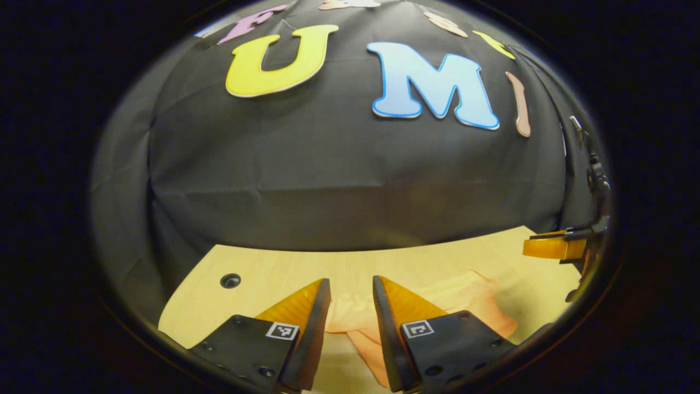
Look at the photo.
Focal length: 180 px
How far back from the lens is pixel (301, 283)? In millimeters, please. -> It's 331 millimeters away.
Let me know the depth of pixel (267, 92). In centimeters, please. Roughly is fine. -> 33 centimeters or so.
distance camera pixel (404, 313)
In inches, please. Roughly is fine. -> Roughly 3 inches from the viewpoint.
